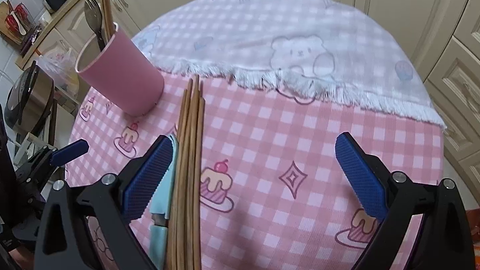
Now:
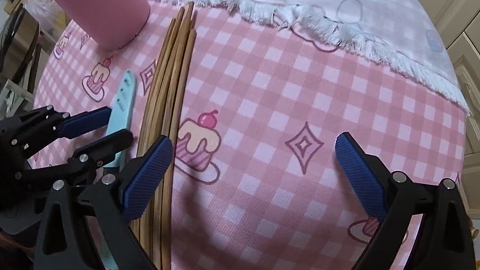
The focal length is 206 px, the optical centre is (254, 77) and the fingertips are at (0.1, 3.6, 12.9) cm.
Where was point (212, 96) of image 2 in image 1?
[223, 149]
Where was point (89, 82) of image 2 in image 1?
[121, 142]
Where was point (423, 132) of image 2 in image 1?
[395, 153]
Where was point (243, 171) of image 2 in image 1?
[250, 200]
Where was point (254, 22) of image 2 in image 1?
[248, 88]
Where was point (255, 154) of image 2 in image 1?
[258, 188]
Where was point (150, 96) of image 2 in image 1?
[177, 152]
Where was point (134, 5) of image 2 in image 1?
[151, 80]
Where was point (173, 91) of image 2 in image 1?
[193, 148]
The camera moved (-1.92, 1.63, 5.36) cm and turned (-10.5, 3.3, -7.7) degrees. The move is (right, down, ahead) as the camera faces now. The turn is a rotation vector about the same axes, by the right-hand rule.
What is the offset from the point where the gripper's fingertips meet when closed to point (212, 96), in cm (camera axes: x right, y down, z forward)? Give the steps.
Same point in image 1: (223, 149)
Lens distortion: small
Without the rotation = (223, 149) rotated by (10.5, -3.3, 7.7) degrees = (206, 104)
Disparity in y = 104 - 96 = 8 px, too small to triangulate
Depth by eye ≈ 15.5 cm
Right of the camera = (x - centre x) · depth / focal length = (212 - 254) · 15.5 / 206 = -3.2 cm
Down from the camera = (y - centre y) · depth / focal length = (96 - 77) · 15.5 / 206 = 1.4 cm
Offset = (right, down, depth) - fingertips = (-3.2, 1.4, 15.5) - (0.1, 3.6, 12.9) = (-3.3, -2.2, 2.6) cm
Between the fingers? no
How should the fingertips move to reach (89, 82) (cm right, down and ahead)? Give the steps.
Same point in image 1: (121, 142)
Lens distortion: too large to triangulate
Depth by eye ≈ 18.0 cm
Right of the camera ≈ -19.0 cm
Down from the camera ≈ 0.5 cm
Offset = (right, down, depth) - fingertips = (-19.0, 0.5, 18.0) - (0.1, 3.6, 12.9) = (-19.1, -3.1, 5.1) cm
Between the fingers? no
